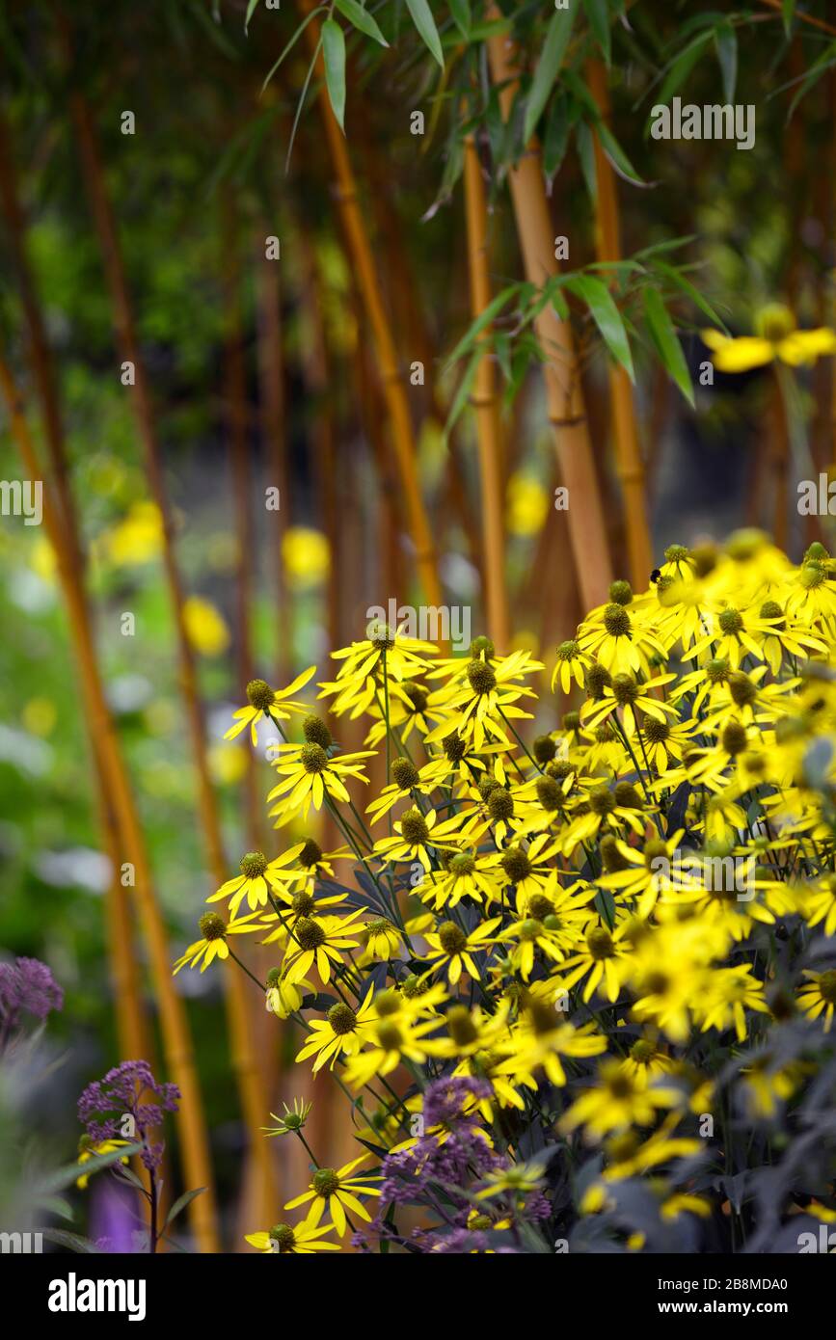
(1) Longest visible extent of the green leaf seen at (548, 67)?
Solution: 0.13 m.
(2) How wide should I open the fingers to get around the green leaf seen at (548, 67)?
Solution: 0.02 m.
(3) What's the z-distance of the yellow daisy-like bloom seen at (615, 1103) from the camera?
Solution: 1.24 m.
